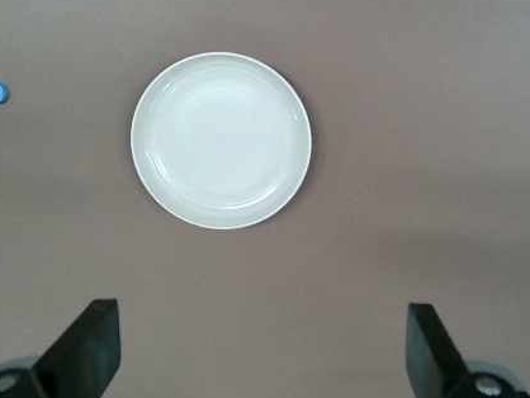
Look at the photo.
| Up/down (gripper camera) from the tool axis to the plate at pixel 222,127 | up |
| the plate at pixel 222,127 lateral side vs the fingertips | left |
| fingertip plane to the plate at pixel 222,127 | 396 mm |
